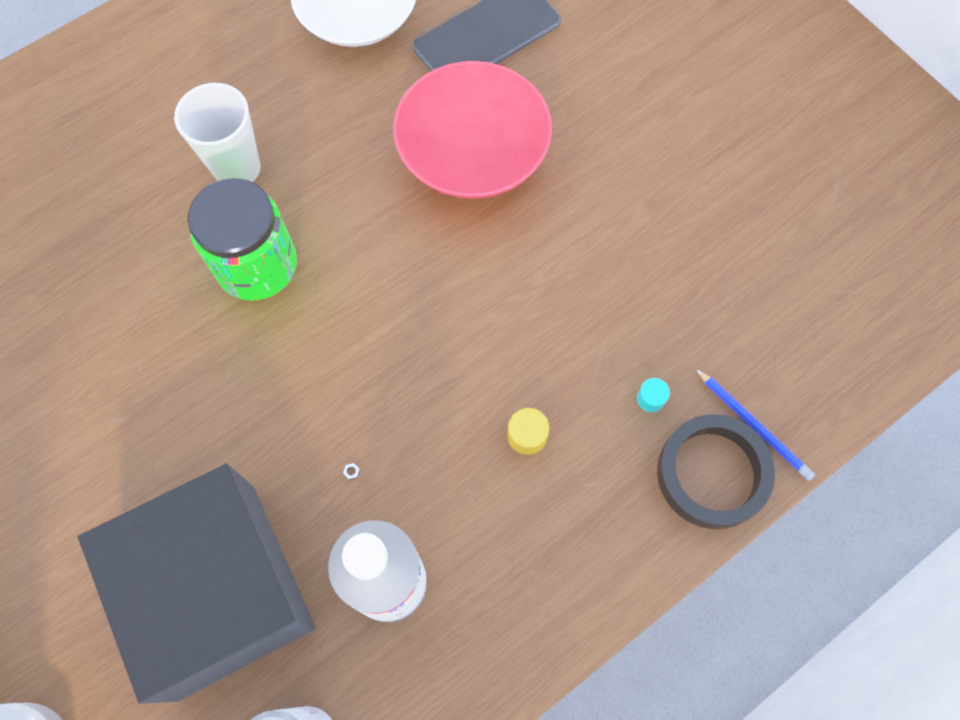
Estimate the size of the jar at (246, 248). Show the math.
Physical size ≈ 11.8 cm
Edge pixels: (214, 183), (270, 295)
Size in pixels = √((270 - 214)² + (295 - 183)²) = 125 px
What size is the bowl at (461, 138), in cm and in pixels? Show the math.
Physical size ≈ 15.2 cm
Edge pixels: (420, 180), (523, 77)
Size in pixels = √((523 - 420)² + (180 - 77)²) = 146 px
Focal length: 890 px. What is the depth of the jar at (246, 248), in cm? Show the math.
Depth = focal length × physical size / size in pixels = 890 × 11.8 / 125 = 84.0 cm
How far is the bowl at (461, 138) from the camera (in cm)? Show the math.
Depth = focal length × physical size / size in pixels = 890 × 15.2 / 146 = 92.7 cm
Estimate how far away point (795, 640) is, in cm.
140.4
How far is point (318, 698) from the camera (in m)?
0.75
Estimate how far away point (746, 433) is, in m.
0.81
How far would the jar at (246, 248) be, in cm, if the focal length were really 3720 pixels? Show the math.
Depth = focal length × physical size / size in pixels = 3720 × 11.8 / 125 = 351.2 cm
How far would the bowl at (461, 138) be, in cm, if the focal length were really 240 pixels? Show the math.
Depth = focal length × physical size / size in pixels = 240 × 15.2 / 146 = 25.0 cm
